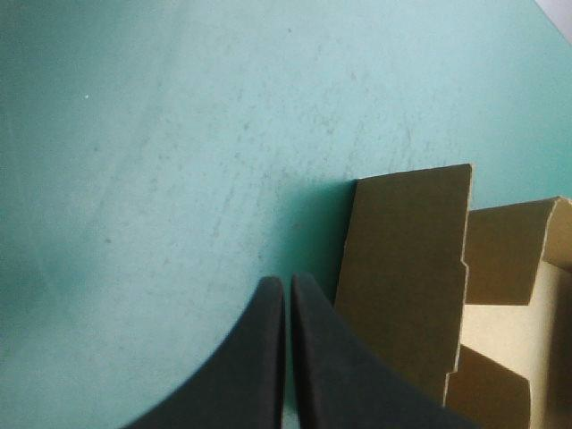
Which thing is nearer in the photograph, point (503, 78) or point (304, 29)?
point (304, 29)

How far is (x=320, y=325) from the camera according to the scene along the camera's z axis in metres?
0.089

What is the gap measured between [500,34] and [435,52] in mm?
117

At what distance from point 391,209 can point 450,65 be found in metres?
0.202

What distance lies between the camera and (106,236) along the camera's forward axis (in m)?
0.246

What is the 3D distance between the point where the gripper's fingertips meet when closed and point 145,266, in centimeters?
15.8

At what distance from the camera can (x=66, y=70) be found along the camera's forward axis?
24.1 cm

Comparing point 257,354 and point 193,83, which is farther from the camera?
point 193,83

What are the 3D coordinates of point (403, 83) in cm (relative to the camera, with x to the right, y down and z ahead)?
(10.6, -9.6, 38.9)

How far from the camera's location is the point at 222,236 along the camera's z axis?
284 mm

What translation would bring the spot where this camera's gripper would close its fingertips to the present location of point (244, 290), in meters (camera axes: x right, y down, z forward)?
(-0.027, 0.033, 0.170)

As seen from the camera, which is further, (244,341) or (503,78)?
(503,78)

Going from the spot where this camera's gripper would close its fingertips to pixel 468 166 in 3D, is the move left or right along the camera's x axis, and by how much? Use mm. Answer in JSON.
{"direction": "right", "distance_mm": 108}

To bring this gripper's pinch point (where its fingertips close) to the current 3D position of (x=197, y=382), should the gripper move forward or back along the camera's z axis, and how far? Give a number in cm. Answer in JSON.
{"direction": "back", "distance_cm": 4.9}

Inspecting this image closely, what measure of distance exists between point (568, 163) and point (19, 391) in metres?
0.590

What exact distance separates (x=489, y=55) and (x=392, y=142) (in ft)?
0.592

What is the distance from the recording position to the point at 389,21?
385 millimetres

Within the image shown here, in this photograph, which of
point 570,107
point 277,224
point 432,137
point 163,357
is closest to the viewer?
point 163,357

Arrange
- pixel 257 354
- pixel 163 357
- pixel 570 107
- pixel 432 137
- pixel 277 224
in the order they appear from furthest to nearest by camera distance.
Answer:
pixel 570 107
pixel 432 137
pixel 277 224
pixel 163 357
pixel 257 354

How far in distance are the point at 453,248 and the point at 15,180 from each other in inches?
9.24

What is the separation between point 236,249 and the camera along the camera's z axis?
0.947 ft

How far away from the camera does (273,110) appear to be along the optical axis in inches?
12.32

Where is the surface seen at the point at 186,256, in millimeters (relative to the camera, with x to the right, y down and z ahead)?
(-59, 39, 270)

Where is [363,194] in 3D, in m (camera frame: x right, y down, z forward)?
(0.062, 0.002, 0.338)

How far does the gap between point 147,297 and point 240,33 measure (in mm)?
182

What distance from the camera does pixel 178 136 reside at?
10.73 inches

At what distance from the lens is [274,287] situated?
0.108 m
